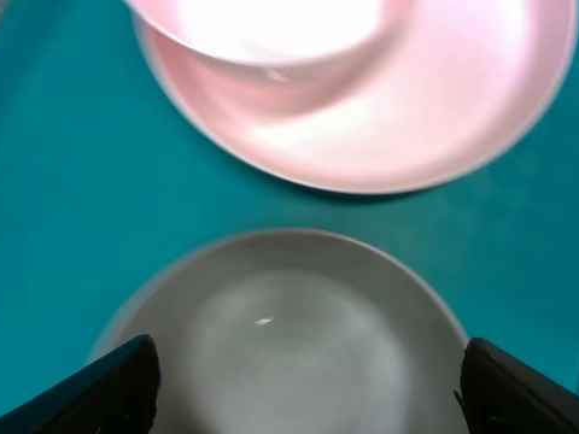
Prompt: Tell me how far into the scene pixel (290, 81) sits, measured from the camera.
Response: That's 16.8 cm.

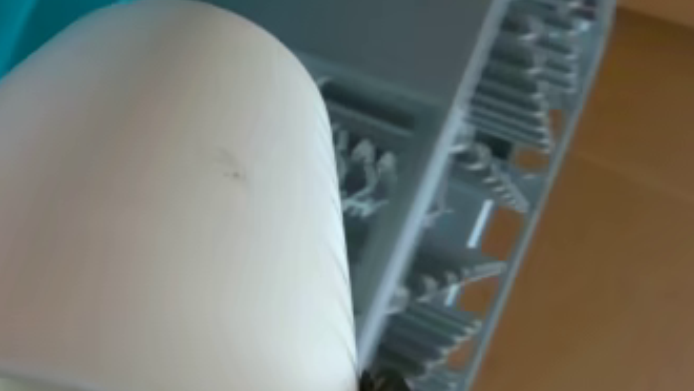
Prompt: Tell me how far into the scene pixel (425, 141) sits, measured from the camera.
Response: That's 14.7 cm.

